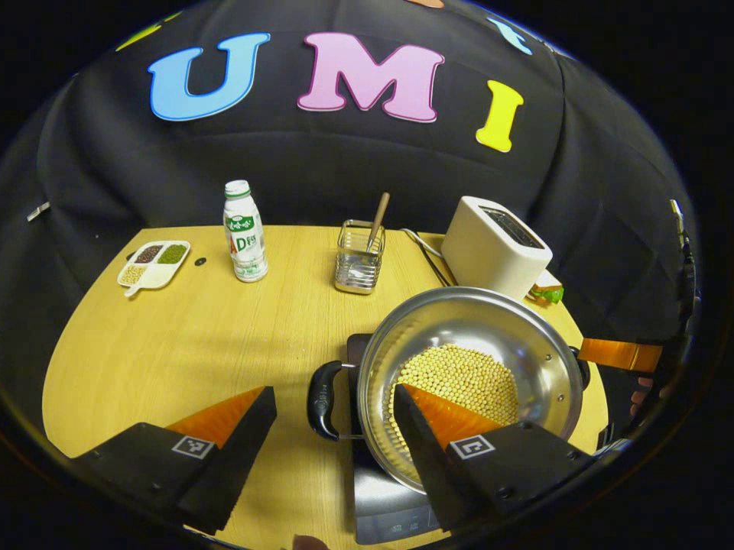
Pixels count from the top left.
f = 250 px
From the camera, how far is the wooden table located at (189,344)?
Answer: 286mm
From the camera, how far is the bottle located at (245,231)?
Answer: 343mm
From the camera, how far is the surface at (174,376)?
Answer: 236mm
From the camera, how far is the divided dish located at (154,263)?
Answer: 374mm
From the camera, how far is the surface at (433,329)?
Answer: 285mm
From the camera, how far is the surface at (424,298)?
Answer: 259mm
